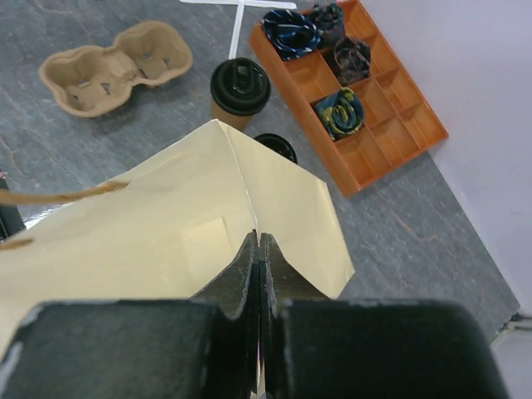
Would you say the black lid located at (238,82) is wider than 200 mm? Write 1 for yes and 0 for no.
0

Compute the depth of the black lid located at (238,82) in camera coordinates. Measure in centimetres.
45.7 cm.

